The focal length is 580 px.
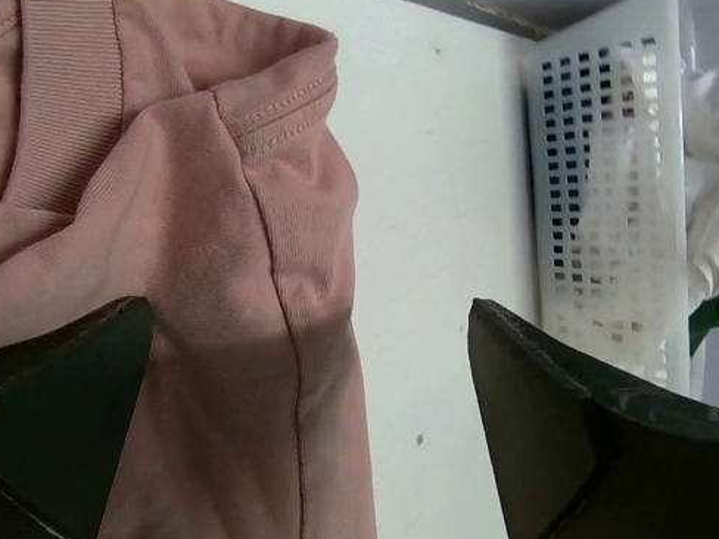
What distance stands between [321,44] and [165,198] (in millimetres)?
61

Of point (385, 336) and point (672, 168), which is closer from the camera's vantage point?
point (385, 336)

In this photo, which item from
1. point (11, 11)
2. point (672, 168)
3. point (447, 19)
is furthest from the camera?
point (672, 168)

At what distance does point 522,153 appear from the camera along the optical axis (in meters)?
0.424

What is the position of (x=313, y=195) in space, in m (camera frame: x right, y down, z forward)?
(-0.012, -0.020, 0.153)

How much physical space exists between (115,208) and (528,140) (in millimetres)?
371

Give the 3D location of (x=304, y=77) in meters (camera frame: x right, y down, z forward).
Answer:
(-0.014, -0.050, 0.149)

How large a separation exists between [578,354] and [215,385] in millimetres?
86

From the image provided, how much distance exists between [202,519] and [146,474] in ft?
0.063

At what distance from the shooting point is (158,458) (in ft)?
0.462

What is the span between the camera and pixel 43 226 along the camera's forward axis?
116 mm

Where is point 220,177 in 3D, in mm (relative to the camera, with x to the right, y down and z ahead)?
(-34, -22, 138)

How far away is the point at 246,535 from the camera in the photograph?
15.0 cm

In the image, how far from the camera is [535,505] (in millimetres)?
104

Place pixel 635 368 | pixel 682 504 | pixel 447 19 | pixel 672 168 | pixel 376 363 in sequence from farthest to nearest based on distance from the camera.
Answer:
pixel 635 368
pixel 672 168
pixel 447 19
pixel 376 363
pixel 682 504

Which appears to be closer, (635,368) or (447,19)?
(447,19)

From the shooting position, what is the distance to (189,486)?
0.474ft

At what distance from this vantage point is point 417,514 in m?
0.285

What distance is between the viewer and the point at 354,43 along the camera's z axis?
0.238 metres

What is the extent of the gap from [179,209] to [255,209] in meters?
0.019

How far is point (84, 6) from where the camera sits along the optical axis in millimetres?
126

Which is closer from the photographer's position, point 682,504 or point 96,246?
point 682,504

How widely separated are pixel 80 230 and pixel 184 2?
0.071m
